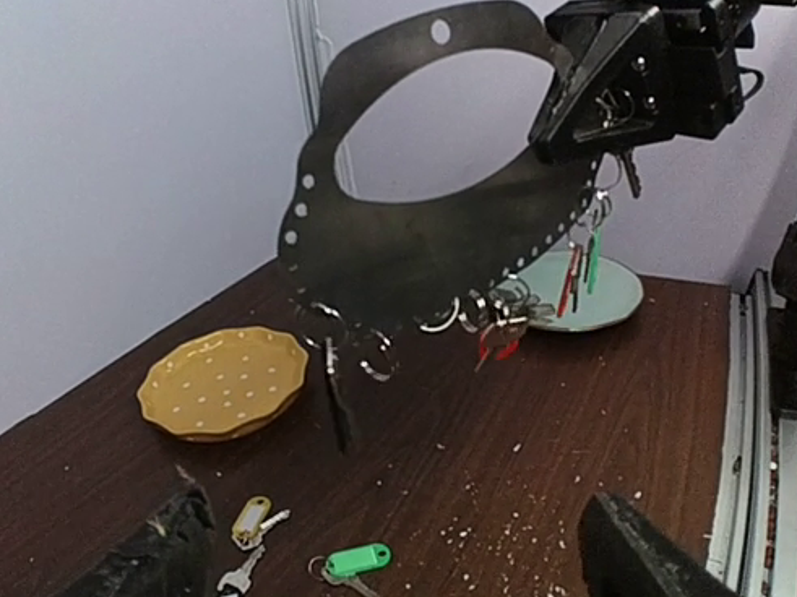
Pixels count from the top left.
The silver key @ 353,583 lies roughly 313 millimeters from the fingertips.
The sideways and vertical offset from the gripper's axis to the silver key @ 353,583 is 32 millimeters to the left and 276 millimeters down.
